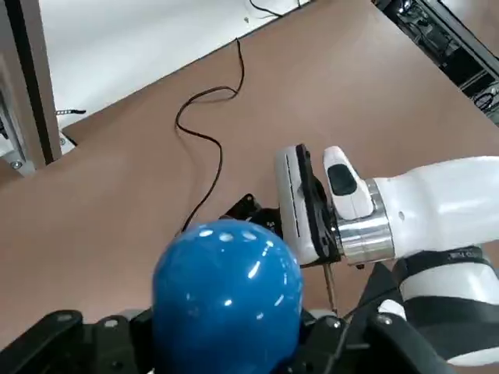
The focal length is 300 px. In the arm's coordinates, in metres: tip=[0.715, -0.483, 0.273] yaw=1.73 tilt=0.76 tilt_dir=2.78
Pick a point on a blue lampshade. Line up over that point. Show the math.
Blue lampshade: pixel (227, 285)
Going straight down, the gripper lands at: (235, 289)
Offset right in the image ~ -0.024 m
Offset up in the image ~ -0.010 m
Image right, in the arm's axes = (cos(yaw), sin(yaw)) = (cos(1.73), sin(1.73)) = (-0.159, 0.987)
Image up, in the arm's axes = (-sin(yaw), cos(yaw)) = (-0.987, -0.159)
Move = offset right * image right + offset up * image up = -0.024 * (-0.159, 0.987) + (-0.010) * (-0.987, -0.159) = (0.014, -0.022) m
Goal = tip + move = (0.715, -0.483) + (0.014, -0.022) = (0.729, -0.505) m
Length of the move = sqrt(0.014**2 + (-0.022)**2) = 0.026 m
Lined up already (within 0.02 m)? 0.026 >= 0.02, so no
